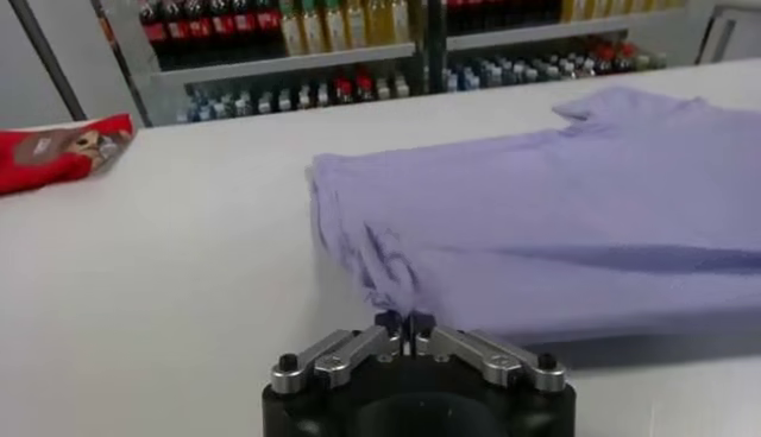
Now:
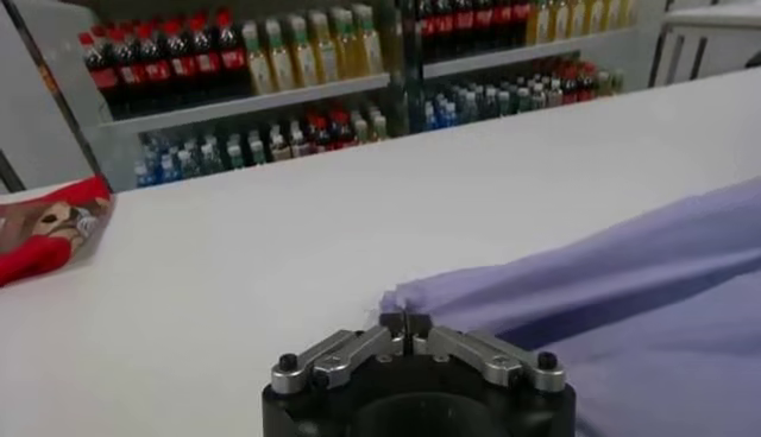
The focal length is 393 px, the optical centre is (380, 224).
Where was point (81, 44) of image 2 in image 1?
[137, 0]
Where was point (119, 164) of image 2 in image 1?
[164, 112]
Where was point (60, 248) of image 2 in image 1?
[83, 164]
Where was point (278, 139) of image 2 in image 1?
[305, 99]
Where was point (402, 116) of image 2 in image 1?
[423, 85]
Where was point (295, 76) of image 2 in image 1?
[325, 40]
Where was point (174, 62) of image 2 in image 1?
[214, 20]
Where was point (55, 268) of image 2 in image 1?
[77, 179]
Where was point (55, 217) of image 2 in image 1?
[86, 141]
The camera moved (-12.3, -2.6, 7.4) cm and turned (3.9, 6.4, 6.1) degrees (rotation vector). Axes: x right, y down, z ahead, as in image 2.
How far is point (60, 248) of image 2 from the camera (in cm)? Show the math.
In image 1: (83, 164)
Lens distortion: small
Corrected for the turn = (83, 164) rotated by (-3.9, -6.4, -6.1) degrees = (6, 224)
Disparity in x = 6 − 60 = -54 px
Pixels from centre = 6 − 380 = -374 px
Depth = (focal length × move right − pixels from centre × move ahead) / disparity = (393 × (-12.3) − (-374) × 7.4) / (-54) = (-4833.9 − (-2767.6)) / (-54) = -2066.3 / (-54) = 38.3 cm
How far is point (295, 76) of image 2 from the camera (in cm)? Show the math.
In image 1: (325, 40)
Lens distortion: small
Corrected for the turn = (325, 40) rotated by (-3.9, -6.4, -6.1) degrees = (264, 77)
Disparity in x = 264 − 295 = -31 px
Pixels from centre = 264 − 380 = -116 px
Depth = (focal length × move right − pixels from centre × move ahead) / disparity = (393 × (-12.3) − (-116) × 7.4) / (-31) = (-4833.9 − (-858.4)) / (-31) = -3975.5 / (-31) = 128.2 cm
